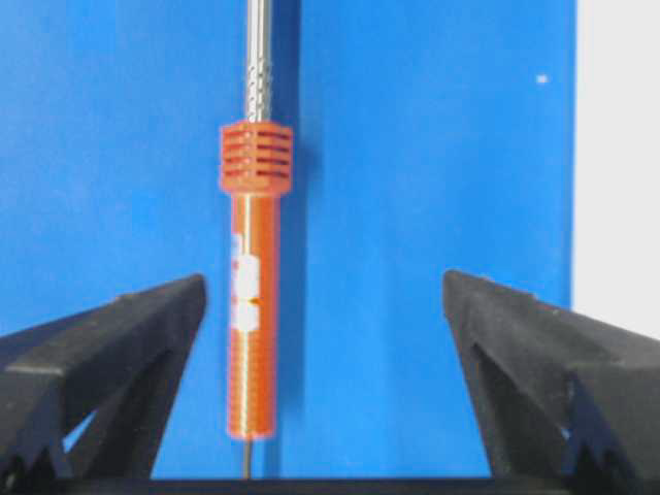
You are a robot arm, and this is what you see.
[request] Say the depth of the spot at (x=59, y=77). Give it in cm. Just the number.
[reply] 23.6
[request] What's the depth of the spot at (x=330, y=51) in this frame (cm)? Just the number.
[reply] 24.1
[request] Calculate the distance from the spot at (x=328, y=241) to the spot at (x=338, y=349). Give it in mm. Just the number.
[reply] 39
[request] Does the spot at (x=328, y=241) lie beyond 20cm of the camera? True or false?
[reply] True
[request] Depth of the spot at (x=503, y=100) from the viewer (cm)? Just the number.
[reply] 24.4
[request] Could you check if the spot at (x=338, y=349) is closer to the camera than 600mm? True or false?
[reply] True
